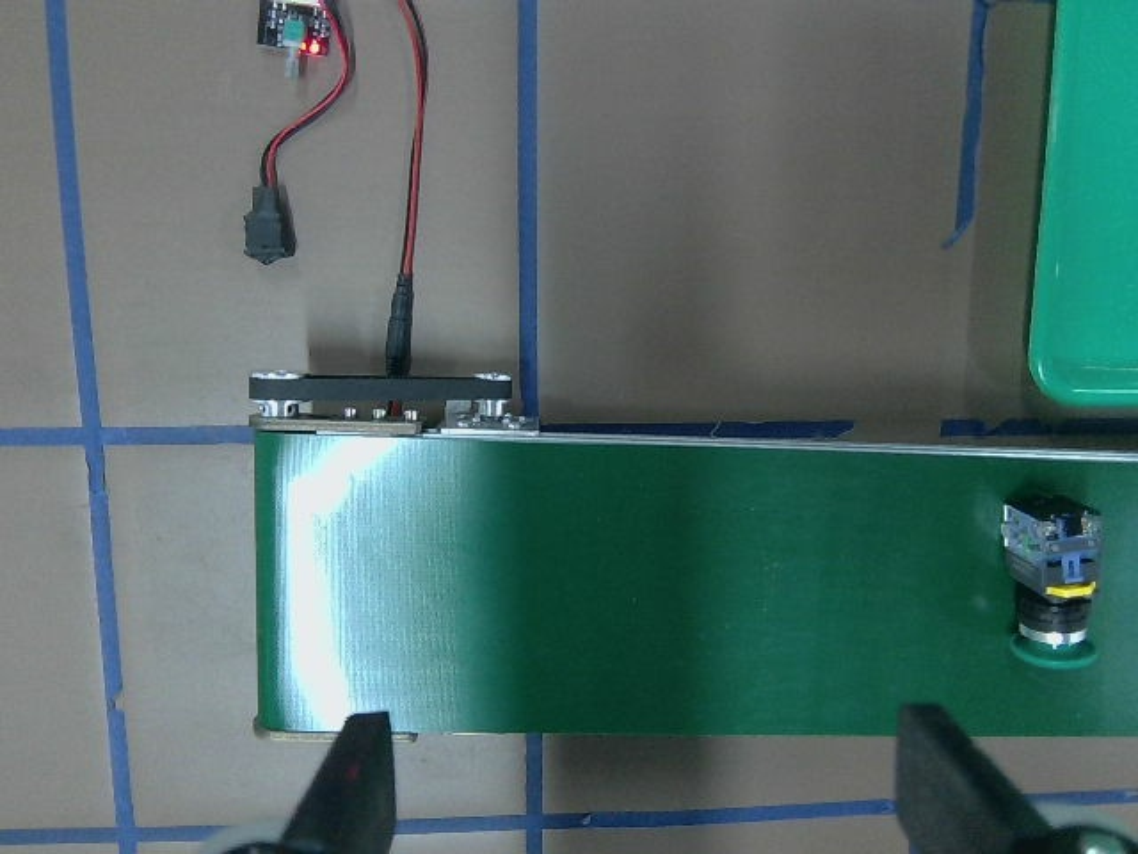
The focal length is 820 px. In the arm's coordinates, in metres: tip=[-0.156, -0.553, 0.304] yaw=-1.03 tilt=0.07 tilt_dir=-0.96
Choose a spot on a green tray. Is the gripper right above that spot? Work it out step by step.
Green tray: pixel (1085, 312)
Spot straight below the gripper: (569, 497)
Gap right in the picture ~ 0.299 m
Gap up in the picture ~ 0.085 m
Picture right, in the arm's axes = (cos(yaw), sin(yaw)) = (cos(-1.03), sin(-1.03)) = (0.515, -0.857)
Picture up, in the arm's axes = (-sin(yaw), cos(yaw)) = (0.857, 0.515)
Move = gap right * picture right + gap up * picture up = 0.299 * (0.515, -0.857) + 0.085 * (0.857, 0.515) = (0.227, -0.212) m
Target = tip + move = (-0.156, -0.553) + (0.227, -0.212) = (0.071, -0.765) m
Length of the move = sqrt(0.227**2 + (-0.212)**2) = 0.311 m
Lined up (within 0.02 m)? 0.311 >= 0.02, so no
